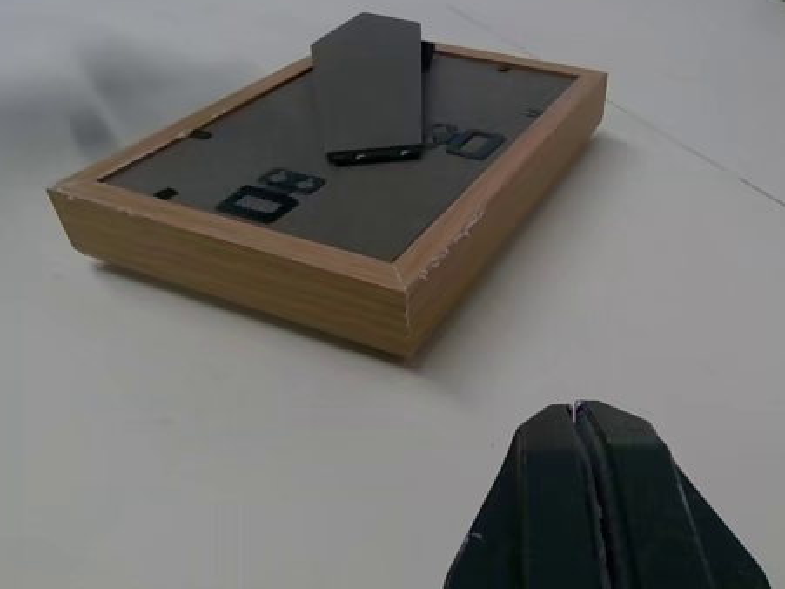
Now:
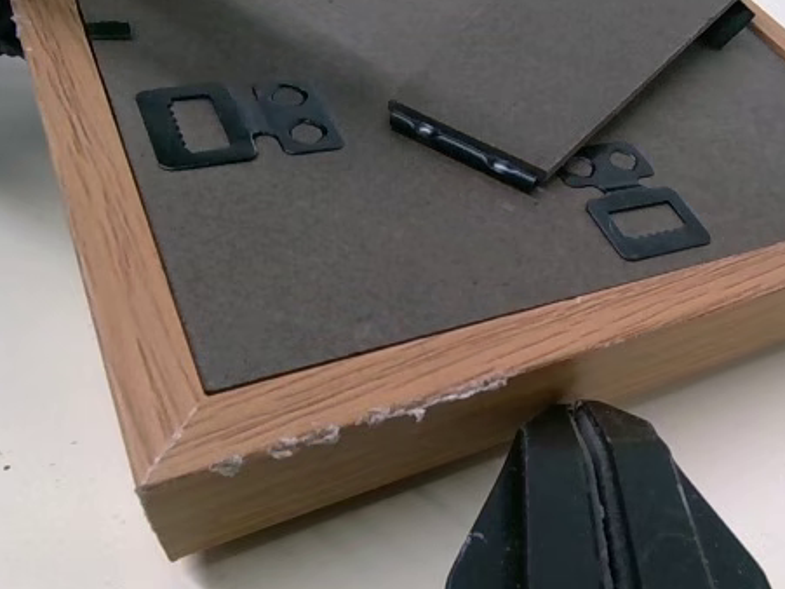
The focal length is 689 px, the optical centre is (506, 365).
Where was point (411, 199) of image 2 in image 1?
moved
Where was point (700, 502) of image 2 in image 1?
on the gripper
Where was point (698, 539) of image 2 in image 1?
on the gripper
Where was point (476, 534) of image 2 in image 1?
on the gripper
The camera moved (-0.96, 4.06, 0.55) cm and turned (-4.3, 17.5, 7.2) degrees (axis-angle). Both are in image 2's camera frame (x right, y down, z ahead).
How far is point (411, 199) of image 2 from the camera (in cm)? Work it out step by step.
Same point in image 1: it moved, so can't triangulate
Depth ≈ 11.4 cm
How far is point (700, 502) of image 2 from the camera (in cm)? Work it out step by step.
Same point in image 1: it moves with the camera, so can't triangulate
Depth ≈ 7.0 cm
